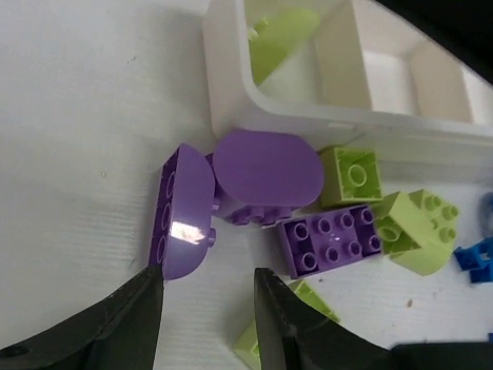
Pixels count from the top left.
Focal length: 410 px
How far does the hand need to go straight ahead to be even with the lime brick @ (x=350, y=168), in m? Return JSON. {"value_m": 0.099}
how far forward along the tool axis is the purple lego @ (x=183, y=235) relative to the finger tips
Measure in m. Return JSON. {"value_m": 0.031}
The gripper needs to line up with the purple brick @ (x=268, y=173); what side-to-side move does that take, in m? Return JSON. Use signs: + is left. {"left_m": -0.025}
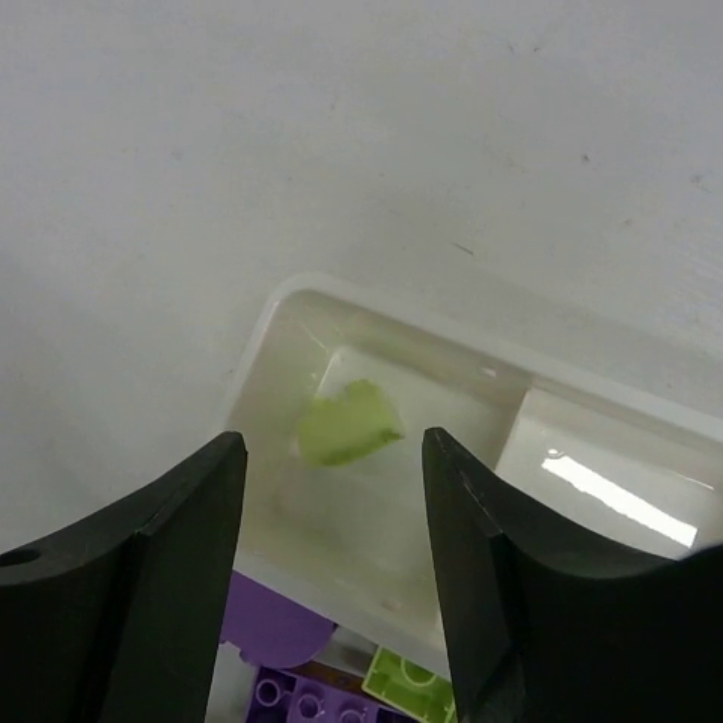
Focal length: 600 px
How far does the hand need to go straight ahead to be even with the white three-compartment tray @ (x=663, y=478), in m? Return JSON. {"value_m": 0.029}
The gripper needs to line up with the purple lego @ (x=285, y=696); what side-to-side move does that take, in m? Return JSON. Use signs: + is left. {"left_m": 0.020}
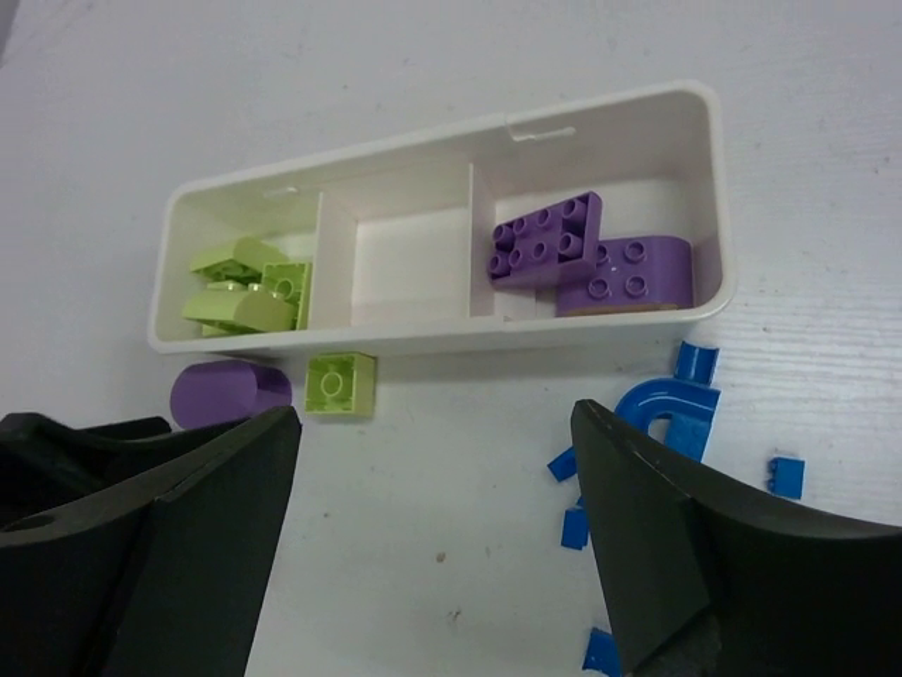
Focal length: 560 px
How far does the hand need to go straight ahead to be even with the small blue lego @ (x=787, y=471), in m? Return JSON. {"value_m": 0.022}
The gripper needs to line up with the small blue lego @ (x=787, y=471); what side-to-side move does that take, in m? Return JSON. Use signs: + is left. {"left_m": -0.140}
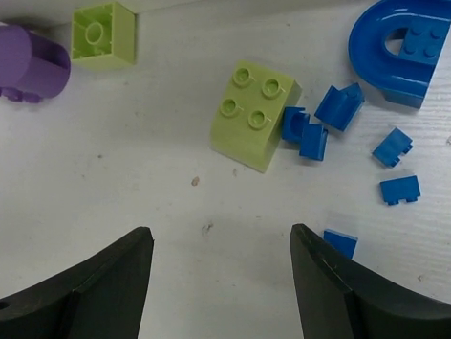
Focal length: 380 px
How far does the hand need to go straight ahead to be even with the lime brick @ (x=246, y=128), in m? Return JSON. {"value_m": 0.058}
The gripper needs to line up with the lime brick @ (x=246, y=128); what side-to-side move does that take, in m? Return JSON. Positive means left. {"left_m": -0.011}
